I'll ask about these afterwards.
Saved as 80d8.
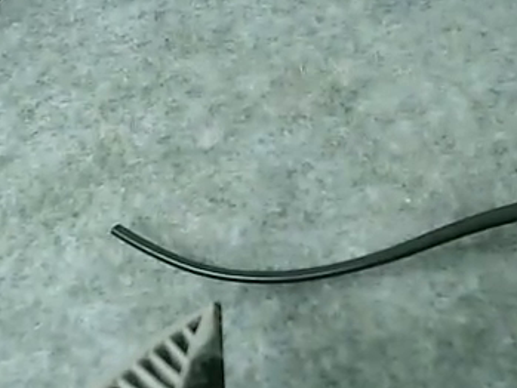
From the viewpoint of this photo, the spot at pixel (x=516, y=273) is 6.5 inches away.
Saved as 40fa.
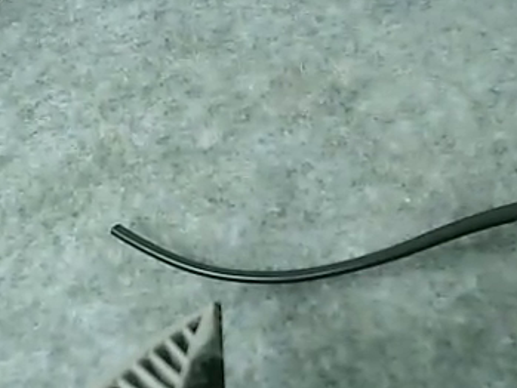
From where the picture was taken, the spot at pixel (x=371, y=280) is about 6.8 inches away.
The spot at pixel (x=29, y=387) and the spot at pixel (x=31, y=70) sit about 4.4 inches from each other.
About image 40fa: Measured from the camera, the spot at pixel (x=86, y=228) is 7.9 inches away.
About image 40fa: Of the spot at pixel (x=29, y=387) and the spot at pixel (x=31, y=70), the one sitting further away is the spot at pixel (x=31, y=70).
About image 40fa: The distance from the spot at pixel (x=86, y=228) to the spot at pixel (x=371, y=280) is 3.4 inches.
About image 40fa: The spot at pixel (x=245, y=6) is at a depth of 9.0 inches.
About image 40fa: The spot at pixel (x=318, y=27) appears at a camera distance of 8.6 inches.
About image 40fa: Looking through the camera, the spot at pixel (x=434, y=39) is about 8.0 inches away.
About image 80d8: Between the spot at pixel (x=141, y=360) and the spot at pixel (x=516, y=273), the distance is 4.0 inches.
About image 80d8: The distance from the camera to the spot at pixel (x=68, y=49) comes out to 9.4 inches.
